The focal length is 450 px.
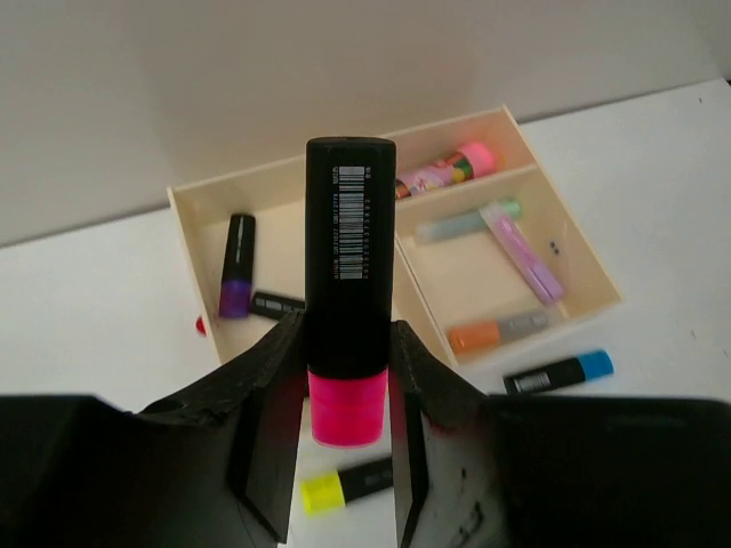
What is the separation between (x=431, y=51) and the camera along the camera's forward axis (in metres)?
0.38

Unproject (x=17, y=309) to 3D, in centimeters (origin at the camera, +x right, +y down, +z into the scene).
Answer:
(-30.4, 2.8, 38.8)

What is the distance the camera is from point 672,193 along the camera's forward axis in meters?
0.53

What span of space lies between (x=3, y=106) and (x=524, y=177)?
0.42 metres

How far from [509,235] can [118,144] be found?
1.163 feet

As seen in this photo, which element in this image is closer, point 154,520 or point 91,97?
point 154,520

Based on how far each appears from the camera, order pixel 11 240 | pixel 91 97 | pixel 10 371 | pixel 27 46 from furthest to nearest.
pixel 11 240, pixel 10 371, pixel 91 97, pixel 27 46

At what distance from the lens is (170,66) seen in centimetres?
30.5

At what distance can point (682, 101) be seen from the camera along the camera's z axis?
23.61 inches

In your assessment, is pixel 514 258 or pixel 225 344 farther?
pixel 514 258

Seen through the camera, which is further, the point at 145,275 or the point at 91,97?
the point at 145,275

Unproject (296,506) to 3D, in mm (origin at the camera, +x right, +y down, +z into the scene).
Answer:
(-55, 183, 357)

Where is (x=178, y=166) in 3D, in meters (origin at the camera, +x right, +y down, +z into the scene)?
(-0.167, -0.100, 0.398)

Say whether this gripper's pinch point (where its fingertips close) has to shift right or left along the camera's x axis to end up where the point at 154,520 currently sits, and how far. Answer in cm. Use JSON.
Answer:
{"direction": "left", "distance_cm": 1.7}

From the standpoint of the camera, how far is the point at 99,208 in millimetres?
410

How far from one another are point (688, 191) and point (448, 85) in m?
0.34

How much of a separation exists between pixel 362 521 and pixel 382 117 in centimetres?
36.3

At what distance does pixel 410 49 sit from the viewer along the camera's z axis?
0.37 meters

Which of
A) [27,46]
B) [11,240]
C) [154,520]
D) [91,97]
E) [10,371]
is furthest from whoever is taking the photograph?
[11,240]

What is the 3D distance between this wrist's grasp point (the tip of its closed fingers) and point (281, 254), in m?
0.30

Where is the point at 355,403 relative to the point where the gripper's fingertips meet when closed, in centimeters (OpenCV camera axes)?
(0.3, 2.1, -1.5)

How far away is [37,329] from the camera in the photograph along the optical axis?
15.09 inches

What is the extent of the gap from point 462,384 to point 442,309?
1.140 feet

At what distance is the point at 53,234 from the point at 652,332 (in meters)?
0.60

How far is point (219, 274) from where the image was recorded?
41.8cm

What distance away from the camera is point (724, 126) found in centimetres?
59.0

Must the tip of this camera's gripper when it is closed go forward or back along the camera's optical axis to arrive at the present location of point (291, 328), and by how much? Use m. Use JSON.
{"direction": "back", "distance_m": 0.019}
